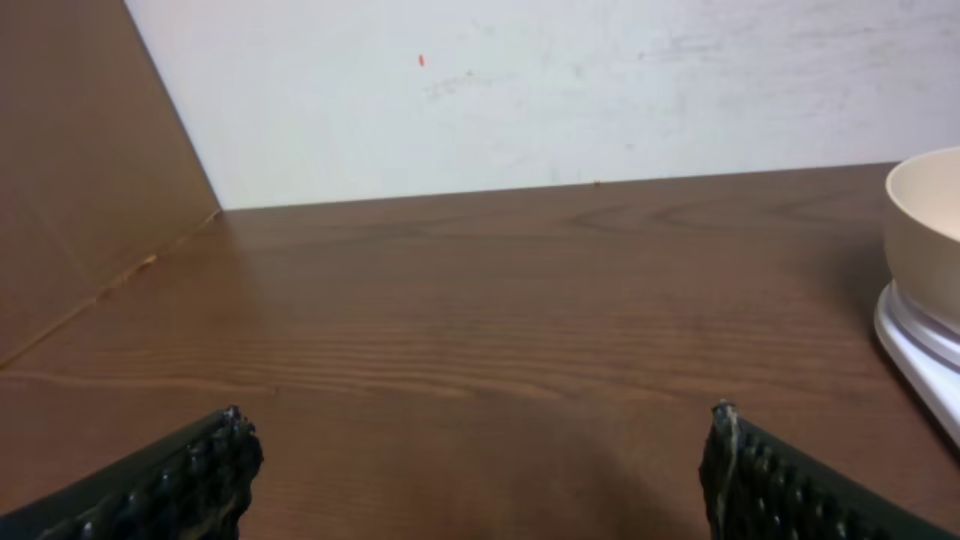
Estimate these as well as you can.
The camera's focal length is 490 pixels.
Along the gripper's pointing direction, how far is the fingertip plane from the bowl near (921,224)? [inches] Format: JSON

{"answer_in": 6}

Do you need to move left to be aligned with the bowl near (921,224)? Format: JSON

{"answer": false}

